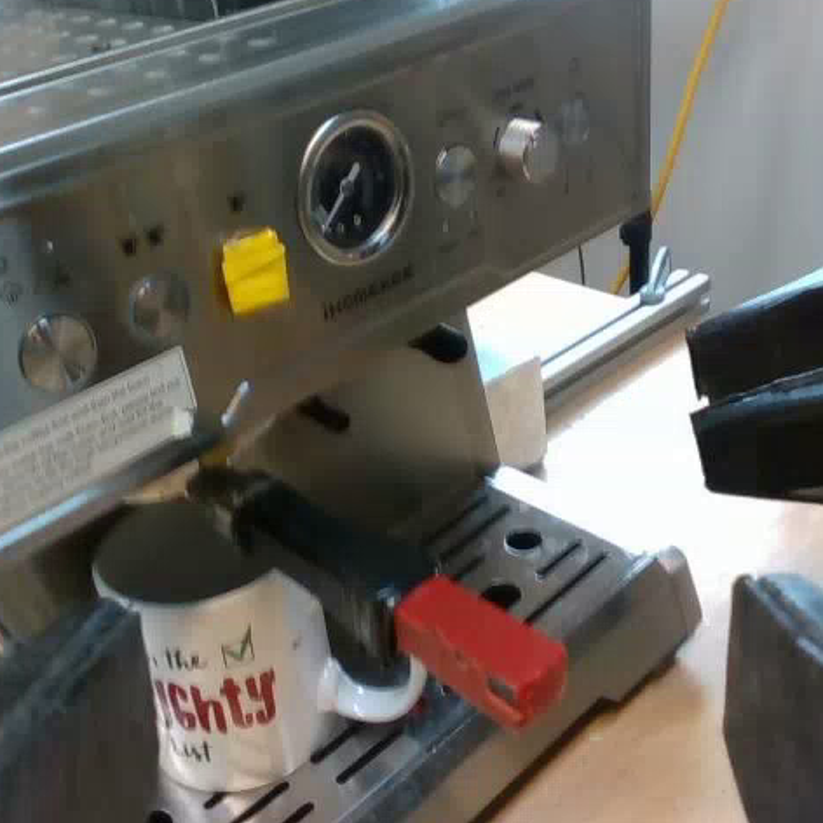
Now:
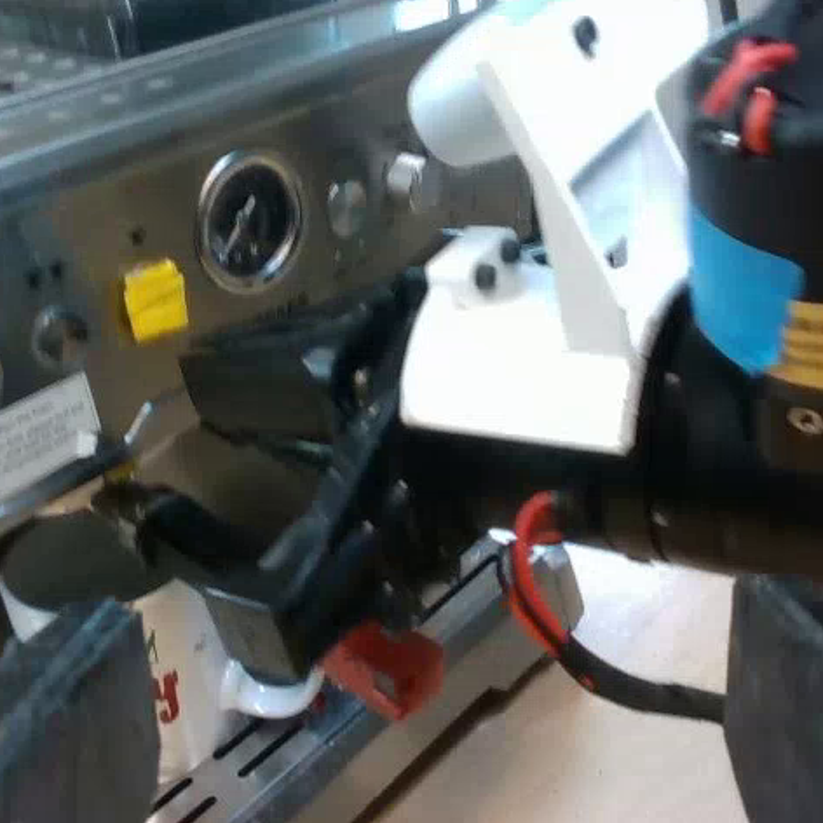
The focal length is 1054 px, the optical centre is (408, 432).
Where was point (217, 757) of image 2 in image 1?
[314, 761]
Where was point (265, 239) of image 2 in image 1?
[370, 209]
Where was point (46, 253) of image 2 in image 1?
[141, 218]
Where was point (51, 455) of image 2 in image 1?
[146, 435]
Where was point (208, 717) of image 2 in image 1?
[305, 719]
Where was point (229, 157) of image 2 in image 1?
[333, 120]
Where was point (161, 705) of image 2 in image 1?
[256, 704]
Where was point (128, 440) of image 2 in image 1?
[225, 421]
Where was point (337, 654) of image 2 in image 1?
[446, 655]
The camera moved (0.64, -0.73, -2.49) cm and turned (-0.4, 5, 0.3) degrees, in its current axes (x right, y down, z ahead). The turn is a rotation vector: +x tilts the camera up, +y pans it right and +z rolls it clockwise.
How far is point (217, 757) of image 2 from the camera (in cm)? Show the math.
Same point in image 1: (314, 761)
Lens distortion: small
Corrected for the turn = (314, 761) rotated by (0.4, -5, -0.3) degrees = (222, 757)
Parallax in x = 222 - 217 = 5 px, too small to triangulate
Depth by eye ≈ 44.5 cm
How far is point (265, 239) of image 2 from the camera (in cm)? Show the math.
Same point in image 1: (370, 209)
Lens distortion: small
Corrected for the turn = (370, 209) rotated by (0.4, -5, -0.3) degrees = (276, 200)
Parallax in y = 200 - 239 = -39 px
Pixels from centre = 200 - 432 = -232 px
Depth = (focal length × move down - pixels from centre × move ahead) / parallax = (1054 × (-0.73) - (-232) × (-2.49)) / (-39) = (-769.42 - 577.68) / (-39) = -1347.1 / (-39) = 34.5 cm
